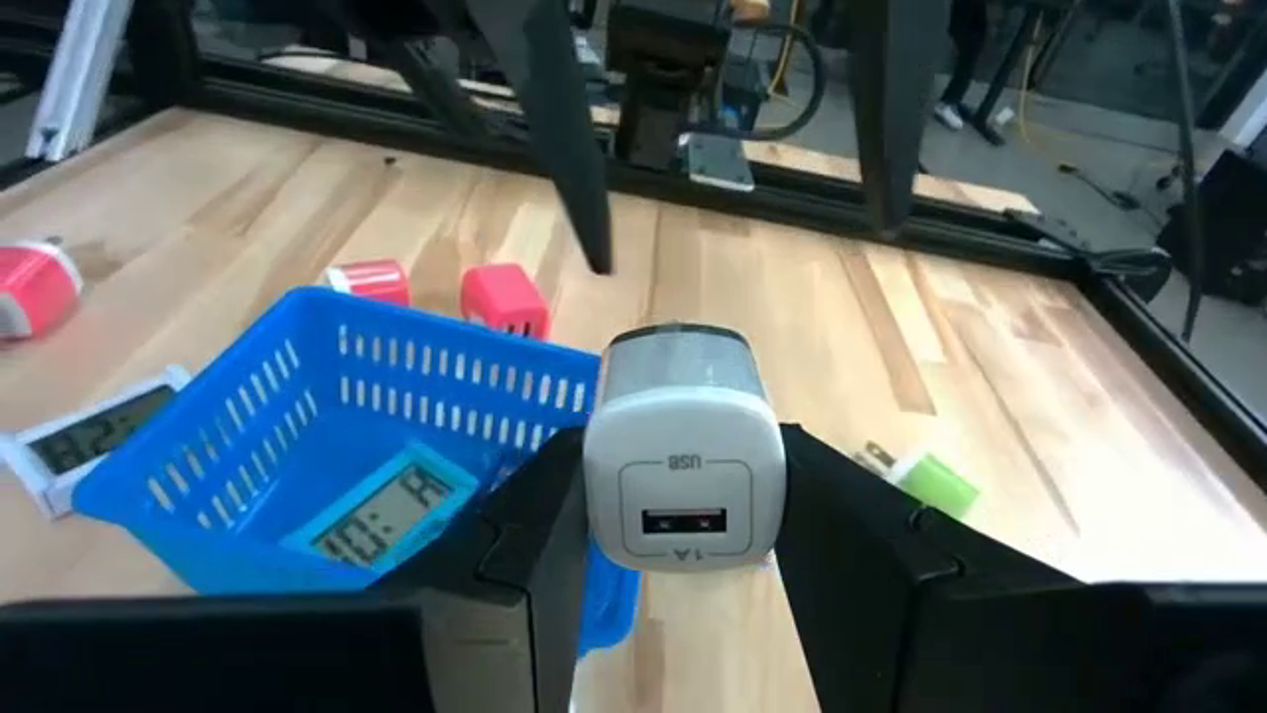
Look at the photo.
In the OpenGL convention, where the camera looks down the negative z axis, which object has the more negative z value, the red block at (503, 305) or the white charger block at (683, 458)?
the red block
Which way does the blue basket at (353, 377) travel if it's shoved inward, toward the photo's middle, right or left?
right
